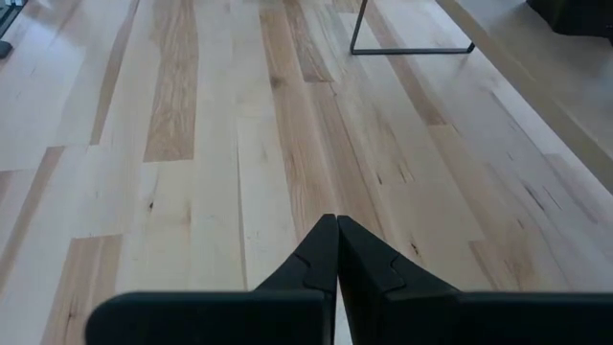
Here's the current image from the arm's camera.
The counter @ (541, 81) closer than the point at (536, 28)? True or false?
true
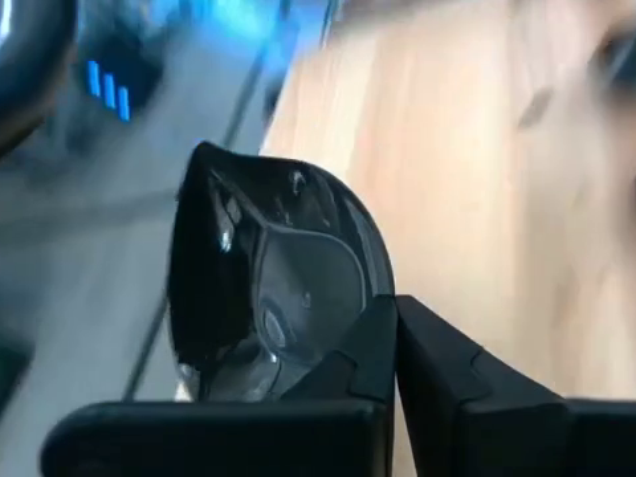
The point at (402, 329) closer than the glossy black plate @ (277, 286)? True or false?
true
